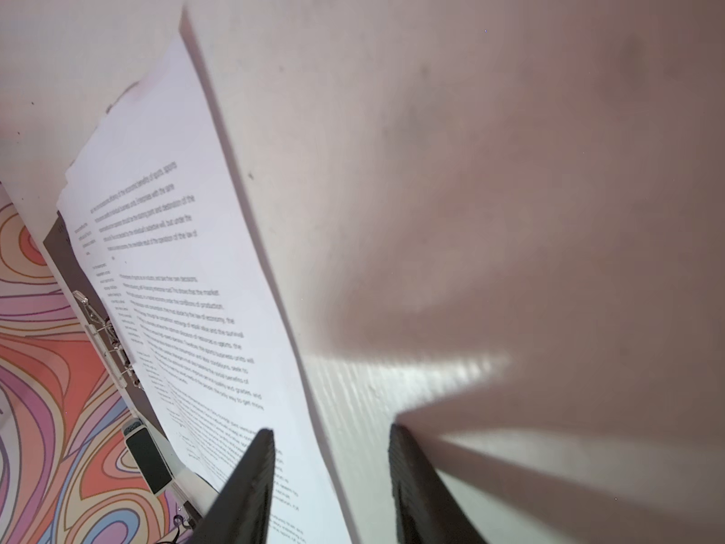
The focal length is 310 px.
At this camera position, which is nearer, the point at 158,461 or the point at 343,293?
the point at 343,293

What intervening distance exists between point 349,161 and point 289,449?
0.463ft

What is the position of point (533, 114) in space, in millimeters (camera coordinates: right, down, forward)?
(25, -22, 49)

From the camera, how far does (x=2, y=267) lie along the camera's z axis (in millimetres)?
540

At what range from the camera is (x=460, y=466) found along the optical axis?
8.8 cm

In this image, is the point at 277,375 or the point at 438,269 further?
the point at 277,375

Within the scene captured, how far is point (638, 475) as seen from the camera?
0.06 meters

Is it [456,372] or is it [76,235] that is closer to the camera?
[456,372]

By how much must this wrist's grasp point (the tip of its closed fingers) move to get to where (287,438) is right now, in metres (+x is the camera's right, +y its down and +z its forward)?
(-0.026, 0.027, 0.055)

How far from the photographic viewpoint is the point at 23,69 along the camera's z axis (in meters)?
0.18

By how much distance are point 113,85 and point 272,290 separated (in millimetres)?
106

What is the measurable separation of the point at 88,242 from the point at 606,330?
320 mm

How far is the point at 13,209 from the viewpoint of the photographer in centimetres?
55.8

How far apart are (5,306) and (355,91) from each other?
2.870ft

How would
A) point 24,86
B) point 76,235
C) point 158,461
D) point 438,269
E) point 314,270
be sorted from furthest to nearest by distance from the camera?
point 158,461, point 76,235, point 24,86, point 314,270, point 438,269

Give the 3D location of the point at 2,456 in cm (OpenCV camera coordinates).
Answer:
(-70.9, 34.2, 52.3)

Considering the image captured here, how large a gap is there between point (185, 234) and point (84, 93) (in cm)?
9.1

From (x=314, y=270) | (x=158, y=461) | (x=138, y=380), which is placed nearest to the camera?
(x=314, y=270)

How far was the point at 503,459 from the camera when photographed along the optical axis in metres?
0.08

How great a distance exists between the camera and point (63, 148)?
18.8 centimetres

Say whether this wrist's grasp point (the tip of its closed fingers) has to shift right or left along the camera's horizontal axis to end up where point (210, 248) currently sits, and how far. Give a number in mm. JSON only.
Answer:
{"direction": "left", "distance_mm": 49}

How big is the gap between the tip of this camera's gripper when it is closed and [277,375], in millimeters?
43

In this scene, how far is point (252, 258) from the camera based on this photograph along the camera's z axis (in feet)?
0.34

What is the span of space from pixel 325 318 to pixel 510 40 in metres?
0.07

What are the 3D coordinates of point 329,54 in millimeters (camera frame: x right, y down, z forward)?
(-7, -41, 61)

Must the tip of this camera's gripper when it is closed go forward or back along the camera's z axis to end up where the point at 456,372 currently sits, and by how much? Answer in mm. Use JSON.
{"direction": "back", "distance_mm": 18}

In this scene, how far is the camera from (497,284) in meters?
0.06
